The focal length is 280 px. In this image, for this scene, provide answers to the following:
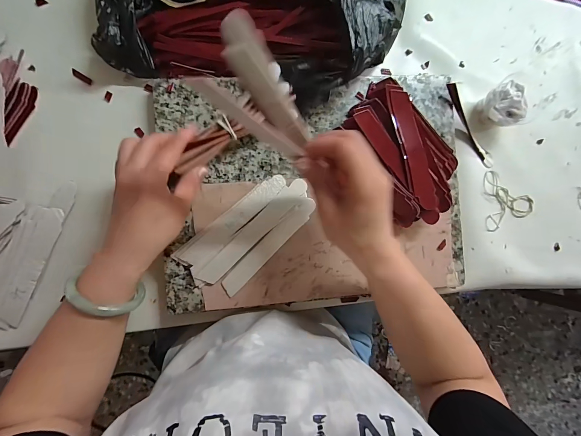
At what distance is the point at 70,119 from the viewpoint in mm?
333

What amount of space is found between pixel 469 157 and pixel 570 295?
98.4 centimetres

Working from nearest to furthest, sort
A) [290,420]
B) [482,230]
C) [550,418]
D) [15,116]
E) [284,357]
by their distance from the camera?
[290,420] → [284,357] → [15,116] → [482,230] → [550,418]

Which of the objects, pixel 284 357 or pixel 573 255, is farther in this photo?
pixel 573 255

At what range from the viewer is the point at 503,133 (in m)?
0.401

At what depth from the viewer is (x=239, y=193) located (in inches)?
13.21

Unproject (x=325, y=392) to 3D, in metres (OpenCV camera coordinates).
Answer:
(0.027, 0.133, 0.212)

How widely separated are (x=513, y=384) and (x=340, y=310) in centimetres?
120.0

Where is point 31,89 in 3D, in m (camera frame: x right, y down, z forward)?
(-0.300, -0.148, 0.322)

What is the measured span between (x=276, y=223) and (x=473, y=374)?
0.267 meters

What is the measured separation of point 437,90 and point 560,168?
0.235m

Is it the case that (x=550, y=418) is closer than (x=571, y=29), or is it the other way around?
(x=571, y=29)

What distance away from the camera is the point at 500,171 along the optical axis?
1.313 feet

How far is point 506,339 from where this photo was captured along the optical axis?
44.60 inches

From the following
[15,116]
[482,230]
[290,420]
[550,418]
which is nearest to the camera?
[290,420]

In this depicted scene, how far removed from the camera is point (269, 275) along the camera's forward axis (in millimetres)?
338

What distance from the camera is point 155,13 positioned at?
32.0 centimetres

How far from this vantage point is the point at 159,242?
26.5 cm

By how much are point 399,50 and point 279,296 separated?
36.7 cm

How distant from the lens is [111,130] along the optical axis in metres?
0.340

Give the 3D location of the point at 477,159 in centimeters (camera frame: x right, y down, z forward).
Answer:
(26.1, -8.2, 38.7)

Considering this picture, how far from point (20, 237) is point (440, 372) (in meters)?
0.491
